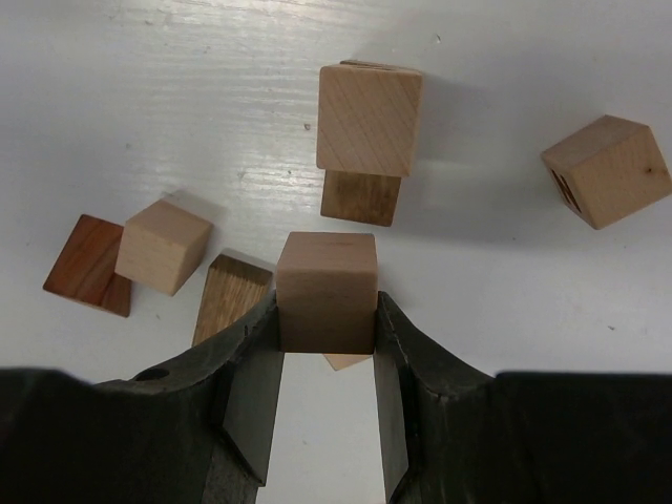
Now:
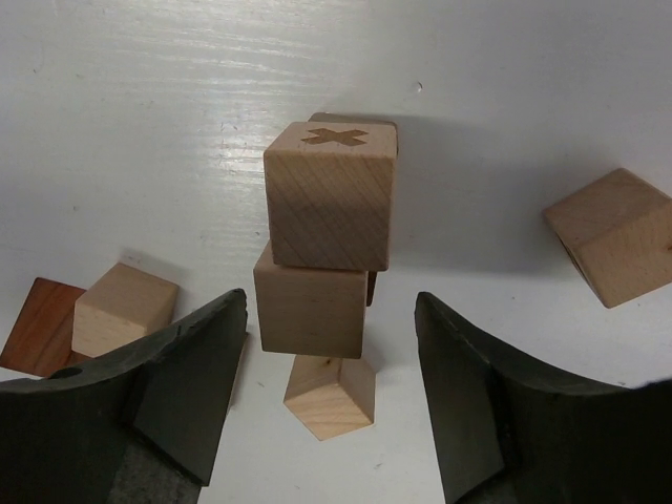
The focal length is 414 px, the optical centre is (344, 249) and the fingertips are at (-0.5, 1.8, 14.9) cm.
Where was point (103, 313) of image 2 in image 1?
[150, 234]
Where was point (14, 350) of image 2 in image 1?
[59, 276]
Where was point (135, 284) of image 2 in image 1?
[175, 217]
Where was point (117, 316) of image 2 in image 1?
[162, 237]
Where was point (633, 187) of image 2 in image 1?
[616, 124]
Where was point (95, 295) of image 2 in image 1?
[141, 219]
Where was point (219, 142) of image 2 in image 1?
[263, 85]
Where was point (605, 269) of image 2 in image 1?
[593, 189]
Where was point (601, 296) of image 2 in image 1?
[590, 218]
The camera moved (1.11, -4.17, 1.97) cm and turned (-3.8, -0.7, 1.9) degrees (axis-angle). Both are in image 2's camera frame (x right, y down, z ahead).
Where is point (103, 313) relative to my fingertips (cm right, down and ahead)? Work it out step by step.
Match in image 1: (150, 234)
Lens distortion: small
Without the rotation = (150, 234) rotated by (3.8, 0.7, -1.9) degrees = (155, 213)
Shift in y = 213 − 313 = -100 px
Pixels from centre = 213 − 249 = -36 px
Depth = (focal length × move down − pixels from centre × move ahead) / shift = (414 × (-4.17) − (-36) × 1.97) / (-100) = (-1726.38 − (-70.92)) / (-100) = -1655.46 / (-100) = 16.6 cm
Right of the camera = (x − centre x) × depth / focal length = (103 − 344) × 16.6 / 414 = -9.7 cm
Down from the camera = (y − centre y) × depth / focal length = (313 − 249) × 16.6 / 414 = 2.6 cm
Offset = (right, down, depth) − fingertips = (-9.7, 2.6, 16.6) − (-0.5, 1.8, 14.9) = (-9.2, 0.8, 1.7) cm
Is that point where the fingertips would close? no
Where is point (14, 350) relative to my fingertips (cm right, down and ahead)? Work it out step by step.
Match in image 1: (59, 276)
Lens distortion: small
Without the rotation = (59, 276) rotated by (3.8, 0.7, -1.9) degrees = (68, 258)
Shift in y = 258 − 350 = -92 px
Pixels from centre = 258 − 249 = 9 px
Depth = (focal length × move down − pixels from centre × move ahead) / shift = (414 × (-4.17) − 9 × 1.97) / (-92) = (-1726.38 − 17.73) / (-92) = -1744.11 / (-92) = 19.0 cm
Right of the camera ≈ -15.4 cm
Down from the camera ≈ 4.7 cm
Offset = (right, down, depth) − fingertips = (-15.4, 4.7, 19.0) − (-0.5, 1.8, 14.9) = (-14.9, 2.9, 4.1) cm
Is that point where the fingertips would close? no
